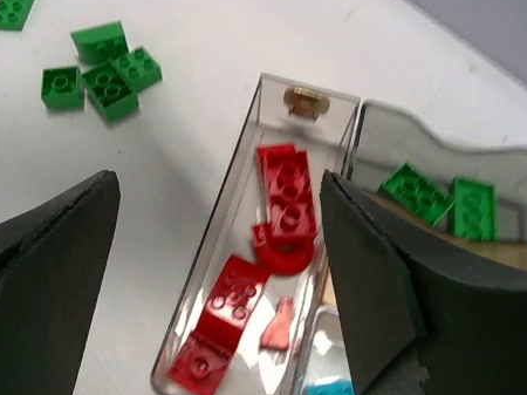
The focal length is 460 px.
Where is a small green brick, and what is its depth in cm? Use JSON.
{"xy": [137, 67], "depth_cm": 41.8}
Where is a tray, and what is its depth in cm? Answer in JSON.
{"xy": [259, 378], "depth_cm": 30.4}
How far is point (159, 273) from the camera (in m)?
0.339
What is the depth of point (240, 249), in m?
0.350
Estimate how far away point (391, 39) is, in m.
0.468
